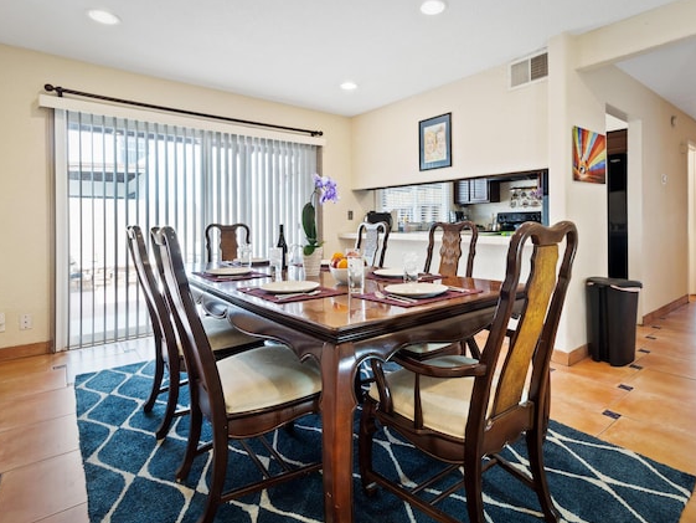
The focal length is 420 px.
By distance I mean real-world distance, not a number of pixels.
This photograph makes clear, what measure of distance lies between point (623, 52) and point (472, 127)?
1341mm

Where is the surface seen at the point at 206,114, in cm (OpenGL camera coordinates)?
(-141, 147, -423)

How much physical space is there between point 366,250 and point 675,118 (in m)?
4.37

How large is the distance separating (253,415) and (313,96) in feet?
12.6

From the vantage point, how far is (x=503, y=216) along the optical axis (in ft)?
15.9

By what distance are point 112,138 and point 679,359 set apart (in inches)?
198

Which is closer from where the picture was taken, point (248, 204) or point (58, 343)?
point (58, 343)

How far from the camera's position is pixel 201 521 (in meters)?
1.42

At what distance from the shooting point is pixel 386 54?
3.43m

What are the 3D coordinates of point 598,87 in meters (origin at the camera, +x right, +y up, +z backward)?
(2.09, 1.45, -3.40)

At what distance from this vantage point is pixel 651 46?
8.86 ft

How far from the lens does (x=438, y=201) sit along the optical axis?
16.8ft

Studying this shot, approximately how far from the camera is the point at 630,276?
419 cm

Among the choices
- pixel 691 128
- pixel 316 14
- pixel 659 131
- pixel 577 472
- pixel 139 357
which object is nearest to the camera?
pixel 577 472

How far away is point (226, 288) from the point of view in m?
1.92

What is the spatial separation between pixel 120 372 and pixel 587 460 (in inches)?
117

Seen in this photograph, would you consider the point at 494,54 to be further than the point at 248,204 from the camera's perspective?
No

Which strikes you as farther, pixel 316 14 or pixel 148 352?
pixel 148 352

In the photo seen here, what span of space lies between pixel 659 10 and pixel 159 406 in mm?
3992

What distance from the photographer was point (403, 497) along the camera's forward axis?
1.40 metres

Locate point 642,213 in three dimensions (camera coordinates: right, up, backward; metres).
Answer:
(2.99, 0.49, -4.13)

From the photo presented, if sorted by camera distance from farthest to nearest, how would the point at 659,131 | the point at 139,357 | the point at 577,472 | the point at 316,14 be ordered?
the point at 659,131 → the point at 139,357 → the point at 316,14 → the point at 577,472

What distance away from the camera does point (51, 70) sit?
3.47m
